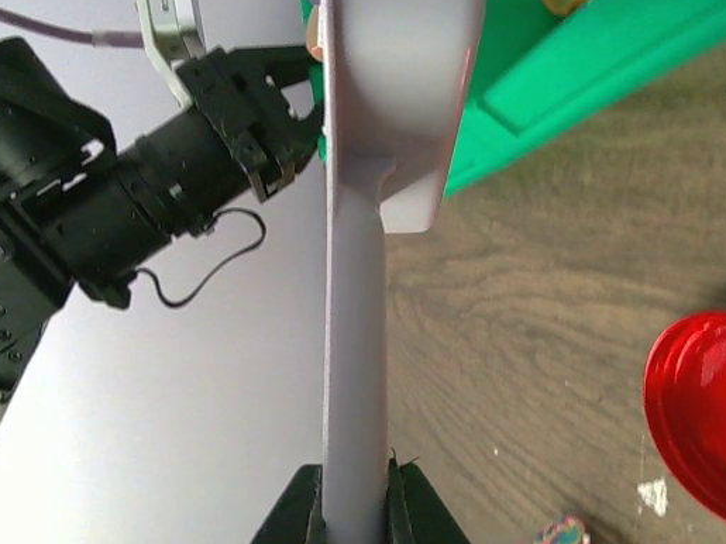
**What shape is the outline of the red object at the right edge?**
The red object has a round, circular outline.

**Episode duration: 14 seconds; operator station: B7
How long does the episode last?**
The episode lasts 14 seconds.

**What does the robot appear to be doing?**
Scooping with a held utensil

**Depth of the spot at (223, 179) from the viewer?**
30 centimetres

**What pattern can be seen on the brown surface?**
The brown surface has a wood-grain pattern of wavy streaks.

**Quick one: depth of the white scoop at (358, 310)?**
8 centimetres

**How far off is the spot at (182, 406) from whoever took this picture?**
70 centimetres

